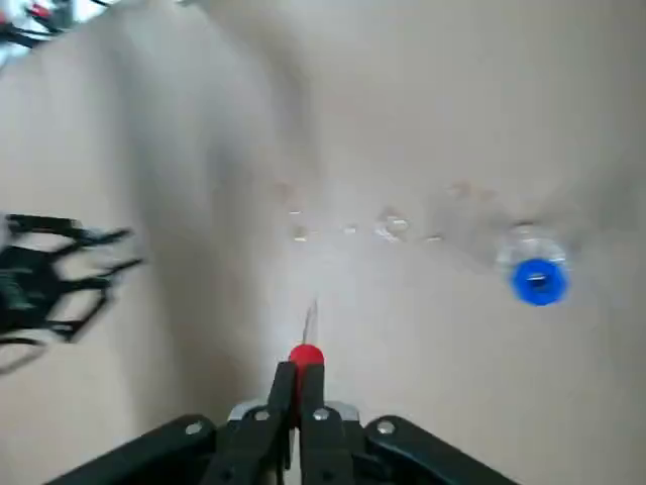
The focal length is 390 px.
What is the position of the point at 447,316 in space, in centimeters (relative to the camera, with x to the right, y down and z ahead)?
(13.3, 7.8, 42.2)

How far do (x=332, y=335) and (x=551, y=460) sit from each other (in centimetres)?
26.8

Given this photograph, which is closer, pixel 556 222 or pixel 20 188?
pixel 556 222

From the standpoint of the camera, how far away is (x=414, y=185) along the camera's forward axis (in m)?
0.406

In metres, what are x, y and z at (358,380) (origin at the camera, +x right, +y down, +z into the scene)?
(0.042, 0.167, 0.479)

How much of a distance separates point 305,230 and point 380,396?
0.220 m

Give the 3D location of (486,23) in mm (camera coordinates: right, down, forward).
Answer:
(147, -201, 353)

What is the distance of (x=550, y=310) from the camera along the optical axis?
15.08 inches

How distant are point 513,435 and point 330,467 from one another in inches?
16.97

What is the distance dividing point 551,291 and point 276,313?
31.2cm

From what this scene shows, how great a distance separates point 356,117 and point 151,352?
0.466 m

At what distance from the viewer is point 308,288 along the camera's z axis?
0.477 meters

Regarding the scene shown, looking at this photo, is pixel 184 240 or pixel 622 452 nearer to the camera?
pixel 622 452

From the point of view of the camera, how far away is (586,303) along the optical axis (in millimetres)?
370

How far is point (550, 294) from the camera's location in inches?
14.63

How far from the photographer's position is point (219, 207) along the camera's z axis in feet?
1.641

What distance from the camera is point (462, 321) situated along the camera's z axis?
41.7 cm

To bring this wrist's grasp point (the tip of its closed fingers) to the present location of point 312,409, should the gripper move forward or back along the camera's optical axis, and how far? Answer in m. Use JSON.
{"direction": "back", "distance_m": 0.044}

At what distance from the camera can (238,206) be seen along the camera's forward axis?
19.28 inches

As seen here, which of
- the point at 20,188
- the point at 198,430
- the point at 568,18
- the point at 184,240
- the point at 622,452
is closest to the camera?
the point at 198,430

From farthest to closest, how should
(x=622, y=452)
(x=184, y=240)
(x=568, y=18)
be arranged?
(x=184, y=240)
(x=622, y=452)
(x=568, y=18)

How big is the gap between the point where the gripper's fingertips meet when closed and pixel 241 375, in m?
0.425

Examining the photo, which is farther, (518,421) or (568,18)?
(518,421)

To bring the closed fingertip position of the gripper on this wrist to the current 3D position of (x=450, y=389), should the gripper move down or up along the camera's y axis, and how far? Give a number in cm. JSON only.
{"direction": "down", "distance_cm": 10.9}

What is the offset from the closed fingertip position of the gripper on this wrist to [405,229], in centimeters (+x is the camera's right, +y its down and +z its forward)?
(9.5, -7.0, 26.4)

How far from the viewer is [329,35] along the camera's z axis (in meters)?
0.407

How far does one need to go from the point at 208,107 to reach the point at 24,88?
13.19 inches
